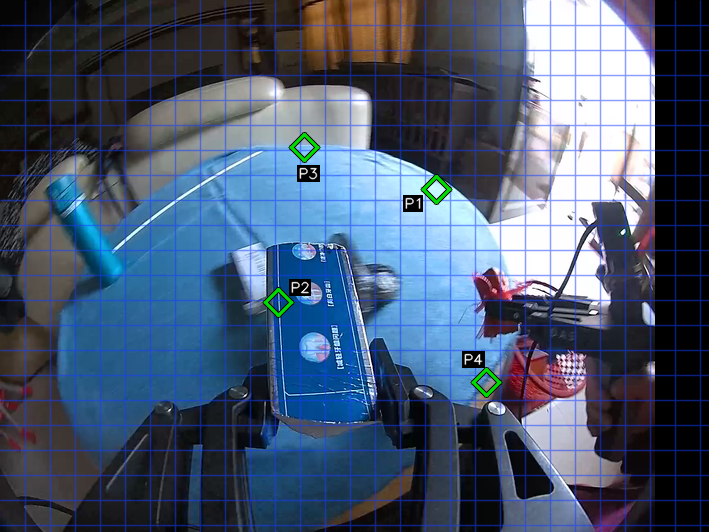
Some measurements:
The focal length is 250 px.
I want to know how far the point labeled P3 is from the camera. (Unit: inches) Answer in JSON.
{"estimate_in": 26.9}
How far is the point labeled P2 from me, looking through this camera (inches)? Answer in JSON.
{"estimate_in": 3.9}
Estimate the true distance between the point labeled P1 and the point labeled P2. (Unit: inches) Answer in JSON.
{"estimate_in": 19.9}
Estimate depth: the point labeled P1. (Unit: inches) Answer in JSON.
{"estimate_in": 19.0}
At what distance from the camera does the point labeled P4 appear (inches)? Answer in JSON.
{"estimate_in": 8.4}
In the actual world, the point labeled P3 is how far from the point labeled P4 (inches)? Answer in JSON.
{"estimate_in": 28.9}
